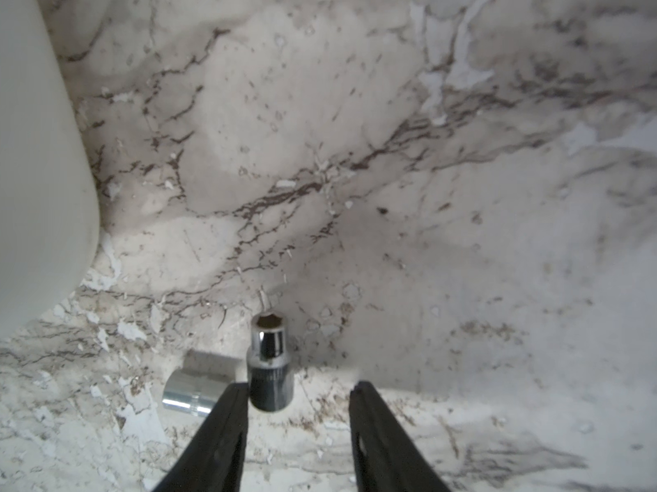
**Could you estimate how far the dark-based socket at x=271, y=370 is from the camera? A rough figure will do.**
0.10 m

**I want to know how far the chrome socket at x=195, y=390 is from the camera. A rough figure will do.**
0.10 m

